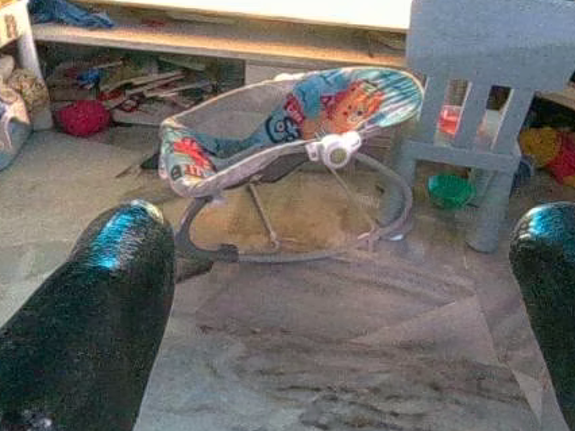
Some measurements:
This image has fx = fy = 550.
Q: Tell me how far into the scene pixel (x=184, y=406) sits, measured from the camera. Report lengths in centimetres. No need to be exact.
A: About 96 centimetres
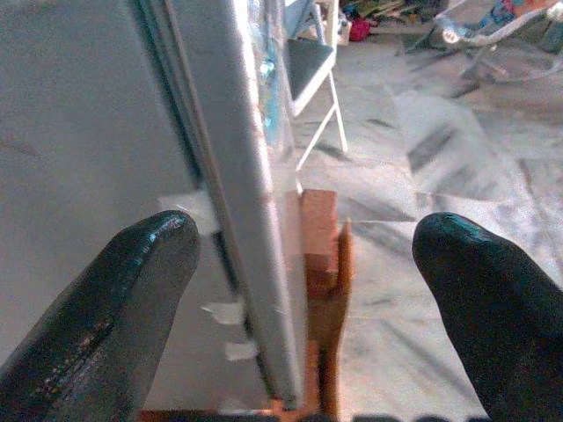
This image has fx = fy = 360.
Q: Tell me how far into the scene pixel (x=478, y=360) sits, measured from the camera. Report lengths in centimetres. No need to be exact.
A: About 7 centimetres
